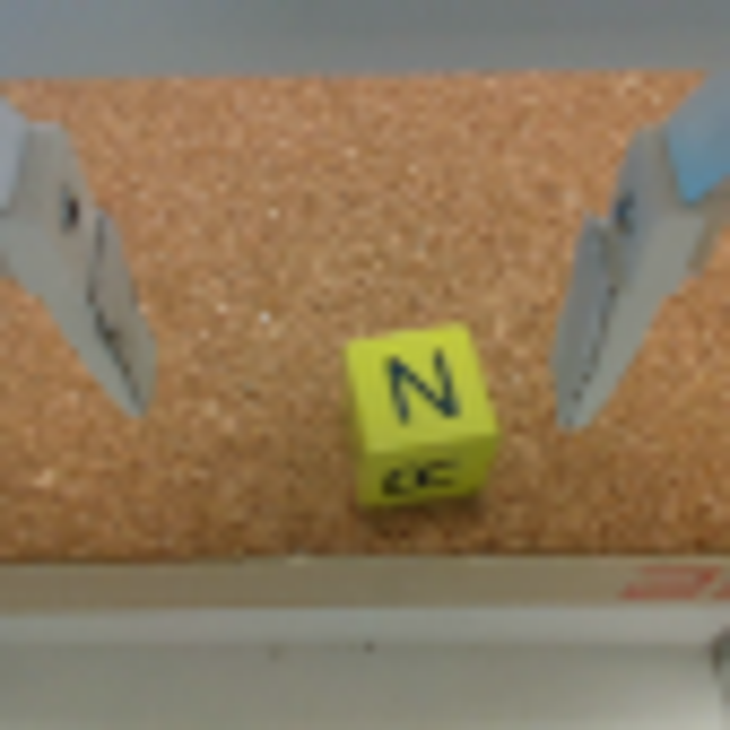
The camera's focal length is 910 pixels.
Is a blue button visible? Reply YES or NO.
NO
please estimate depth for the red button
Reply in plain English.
I can't answer that: there isn't a red button in the photo.
